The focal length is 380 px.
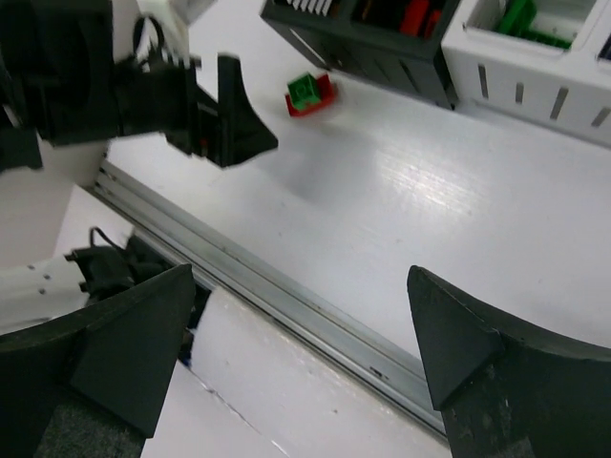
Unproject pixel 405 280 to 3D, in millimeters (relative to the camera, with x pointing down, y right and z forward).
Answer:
(61, 104, 427)

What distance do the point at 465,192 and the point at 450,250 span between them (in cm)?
6.4

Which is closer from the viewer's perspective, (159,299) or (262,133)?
(159,299)

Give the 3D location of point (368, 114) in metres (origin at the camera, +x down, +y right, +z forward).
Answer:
(-0.135, 0.065, 0.453)

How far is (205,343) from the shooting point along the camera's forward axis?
0.552 metres

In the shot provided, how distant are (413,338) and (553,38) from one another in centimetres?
32.8

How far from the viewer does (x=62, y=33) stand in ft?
0.782

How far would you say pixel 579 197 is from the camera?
1.154 ft

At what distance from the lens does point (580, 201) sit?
1.151 ft

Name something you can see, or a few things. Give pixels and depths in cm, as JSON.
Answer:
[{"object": "white containers", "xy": [535, 80], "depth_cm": 27.4}, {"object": "black bin", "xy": [382, 52], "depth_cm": 32.3}, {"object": "red lego", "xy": [415, 17], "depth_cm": 37.2}, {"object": "metal rail", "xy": [287, 297], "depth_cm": 50.7}]

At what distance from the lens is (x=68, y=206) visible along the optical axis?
72.5 centimetres

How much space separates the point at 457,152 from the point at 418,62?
13.0 centimetres

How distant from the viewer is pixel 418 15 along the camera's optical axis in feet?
1.217

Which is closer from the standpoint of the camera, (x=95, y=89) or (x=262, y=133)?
(x=95, y=89)

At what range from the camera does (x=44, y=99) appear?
10.06 inches

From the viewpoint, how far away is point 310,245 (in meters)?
0.484

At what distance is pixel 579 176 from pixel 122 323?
40.2cm

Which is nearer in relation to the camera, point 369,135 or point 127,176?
point 369,135
